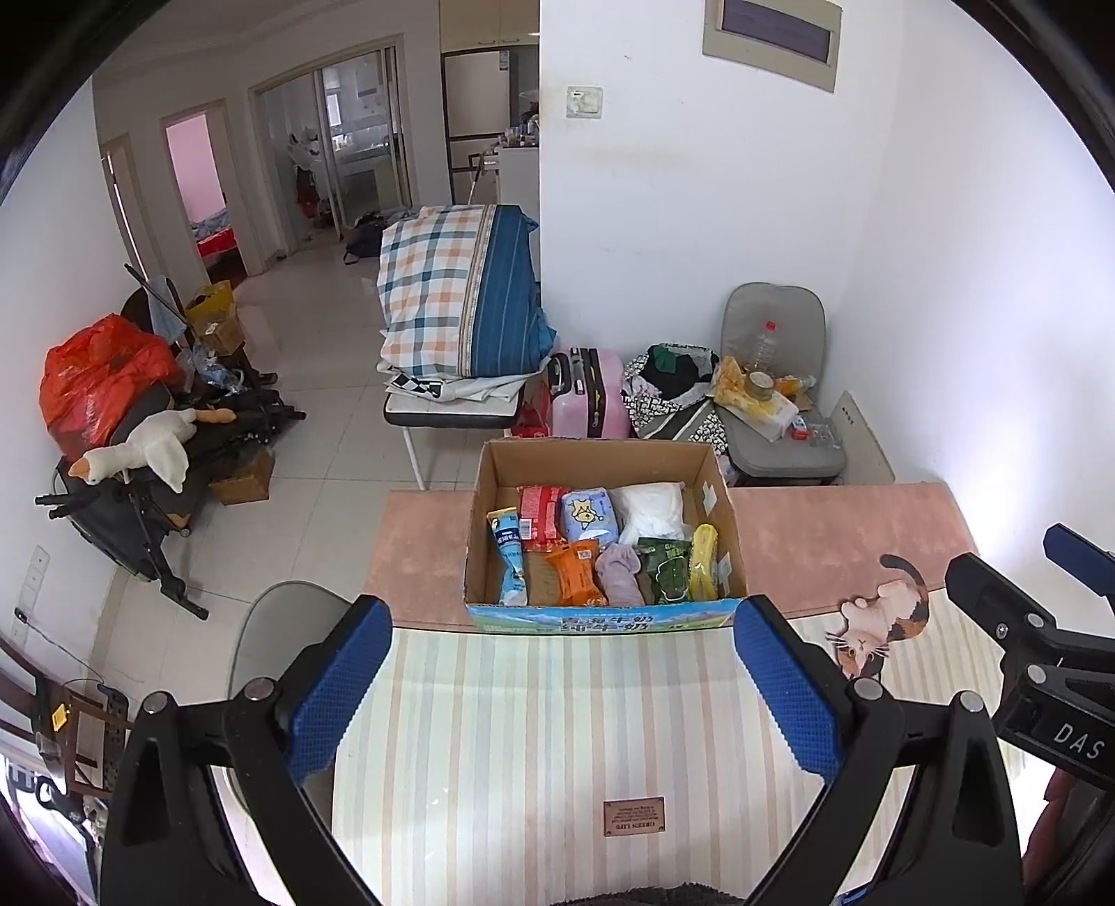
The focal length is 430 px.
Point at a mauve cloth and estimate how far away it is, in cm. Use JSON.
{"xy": [620, 572], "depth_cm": 54.9}
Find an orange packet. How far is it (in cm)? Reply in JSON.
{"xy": [575, 572], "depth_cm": 55.3}
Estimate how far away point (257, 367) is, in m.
2.159
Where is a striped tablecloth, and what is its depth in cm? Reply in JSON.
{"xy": [529, 732], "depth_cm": 46.0}
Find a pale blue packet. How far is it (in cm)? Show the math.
Location: (589, 516)
Opposite edges: (560, 521), (614, 516)
Span in pixels = √((614 - 560)² + (521 - 516)²) = 54 px
Physical span ≈ 7.9 cm
Depth = focal length · physical span / span in pixels = 430 · 7.9 / 54 = 62.9 cm
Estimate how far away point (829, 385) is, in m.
1.245
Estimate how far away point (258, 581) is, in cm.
129.9
